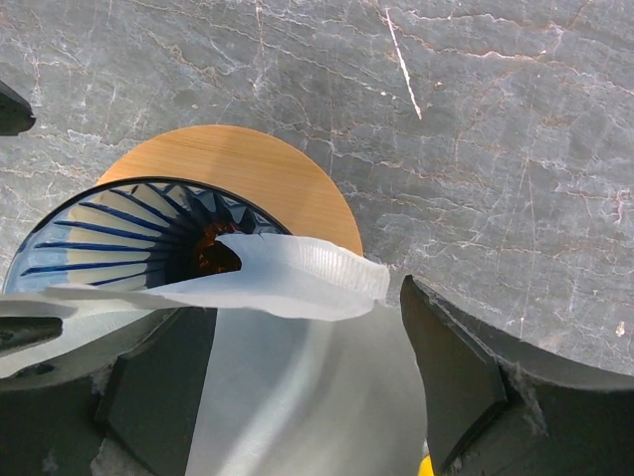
Q1. Estimate the distance from the camera to the dripper near (111, 238). Measure in cm. A rough figure will do.
A1. About 14 centimetres from the camera.

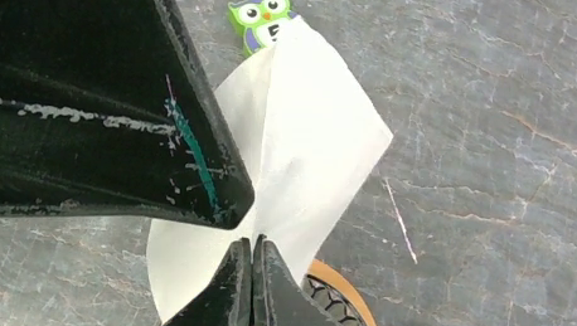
Q2. Estimate the distance from the camera to the surface at (64, 316). Measure in cm. A rough figure will do.
A2. About 36 centimetres from the camera.

